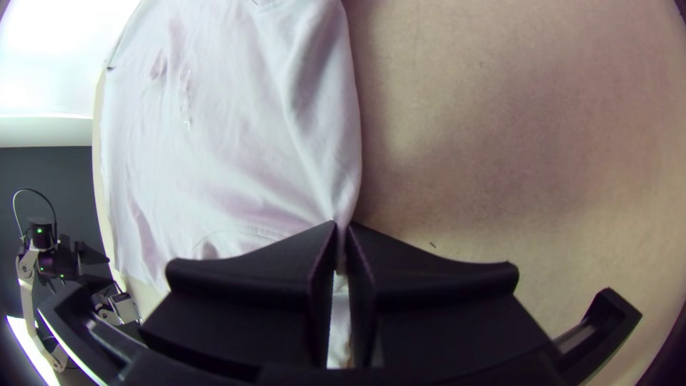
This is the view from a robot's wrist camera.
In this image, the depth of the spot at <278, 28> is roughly 122 millimetres.
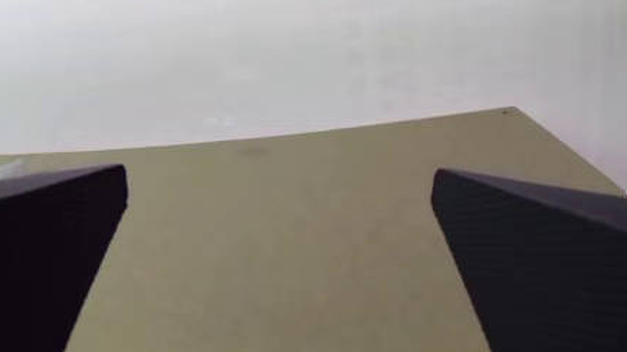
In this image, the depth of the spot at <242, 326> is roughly 291 millimetres.
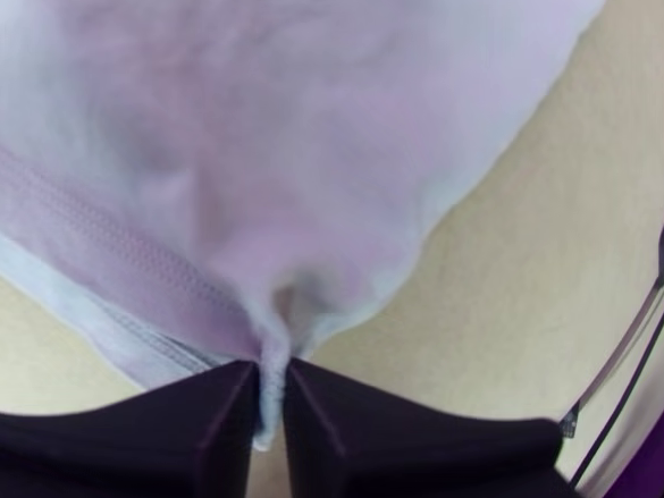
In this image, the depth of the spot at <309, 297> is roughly 114 millimetres.
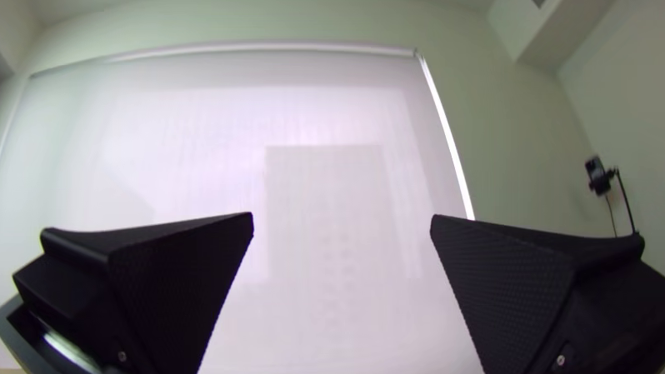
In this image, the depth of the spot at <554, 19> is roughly 864 millimetres.
